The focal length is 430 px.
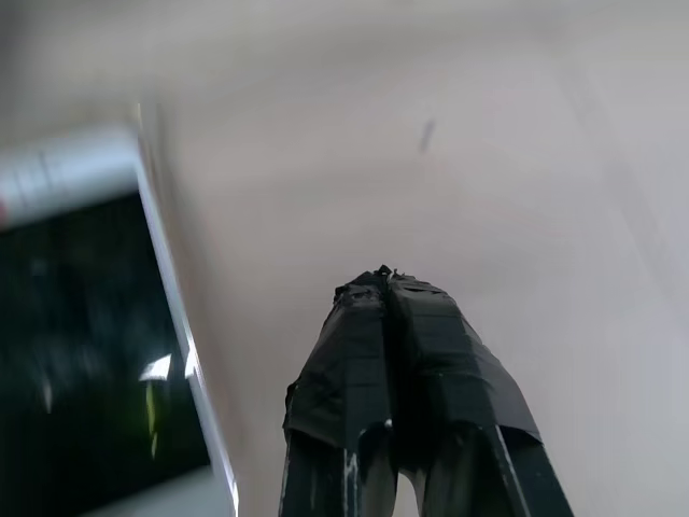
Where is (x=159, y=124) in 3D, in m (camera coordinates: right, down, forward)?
(-0.062, -0.046, 0.147)

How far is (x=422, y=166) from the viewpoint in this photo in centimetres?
15.8

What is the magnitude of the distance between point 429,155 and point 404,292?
3.65 inches

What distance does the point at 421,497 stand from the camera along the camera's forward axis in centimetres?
6.6

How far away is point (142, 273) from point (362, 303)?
83mm

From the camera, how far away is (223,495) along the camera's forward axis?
0.377 ft

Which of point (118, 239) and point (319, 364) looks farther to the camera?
point (118, 239)

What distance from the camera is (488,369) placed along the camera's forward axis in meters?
0.063

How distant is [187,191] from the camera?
141 millimetres

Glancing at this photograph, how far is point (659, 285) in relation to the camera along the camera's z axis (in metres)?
0.159

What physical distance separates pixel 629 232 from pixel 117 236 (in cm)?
18.6

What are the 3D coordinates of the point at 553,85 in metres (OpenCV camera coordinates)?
(0.092, -0.074, 0.180)

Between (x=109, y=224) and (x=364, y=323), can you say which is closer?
(x=364, y=323)

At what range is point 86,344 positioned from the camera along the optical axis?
12.1 centimetres

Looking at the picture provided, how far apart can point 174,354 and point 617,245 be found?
0.535 ft

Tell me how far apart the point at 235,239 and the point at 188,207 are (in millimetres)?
19

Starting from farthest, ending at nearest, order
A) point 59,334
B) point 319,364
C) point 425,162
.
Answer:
1. point 425,162
2. point 59,334
3. point 319,364

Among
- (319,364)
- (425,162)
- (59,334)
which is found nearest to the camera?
(319,364)

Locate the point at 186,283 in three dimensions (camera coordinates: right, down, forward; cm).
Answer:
(-4.7, 0.8, 13.2)

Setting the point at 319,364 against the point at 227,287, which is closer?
the point at 319,364

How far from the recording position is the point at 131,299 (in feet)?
0.421

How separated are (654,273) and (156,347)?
17.9cm

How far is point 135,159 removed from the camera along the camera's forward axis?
0.141 metres
